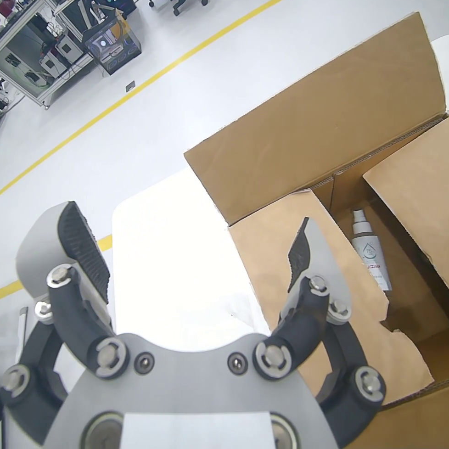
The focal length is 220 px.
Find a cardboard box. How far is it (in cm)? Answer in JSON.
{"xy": [372, 115], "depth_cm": 26.3}
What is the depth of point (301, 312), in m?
0.07
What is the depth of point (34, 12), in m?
2.17
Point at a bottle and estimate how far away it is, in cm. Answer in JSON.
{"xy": [367, 246], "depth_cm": 32.8}
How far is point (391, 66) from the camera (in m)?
0.24
